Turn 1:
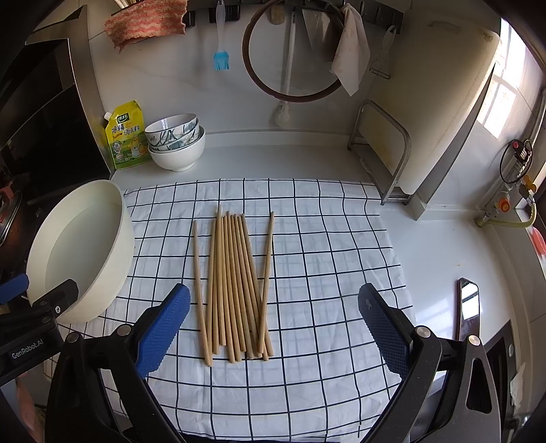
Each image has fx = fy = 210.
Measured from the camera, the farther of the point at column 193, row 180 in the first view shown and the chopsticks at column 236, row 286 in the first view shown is the point at column 193, row 180 in the first view shown.
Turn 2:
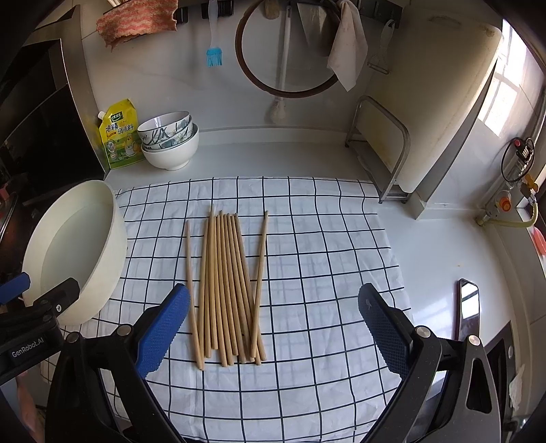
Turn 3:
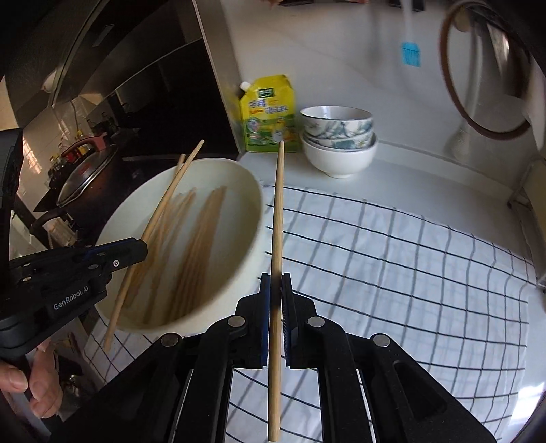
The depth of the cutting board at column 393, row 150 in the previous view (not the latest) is 33 cm.
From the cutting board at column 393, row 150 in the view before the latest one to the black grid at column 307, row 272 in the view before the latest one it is 28 cm.
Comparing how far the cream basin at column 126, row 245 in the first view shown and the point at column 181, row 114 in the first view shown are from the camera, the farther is the point at column 181, row 114 in the first view shown.
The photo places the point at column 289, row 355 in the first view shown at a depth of 24 cm.
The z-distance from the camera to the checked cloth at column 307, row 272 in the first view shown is 31 cm.
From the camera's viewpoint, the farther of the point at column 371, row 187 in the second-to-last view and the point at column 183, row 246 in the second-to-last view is the point at column 371, row 187 in the second-to-last view.
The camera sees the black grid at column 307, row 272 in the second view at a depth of 31 cm.
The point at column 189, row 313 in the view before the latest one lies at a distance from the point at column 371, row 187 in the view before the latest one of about 39 cm.
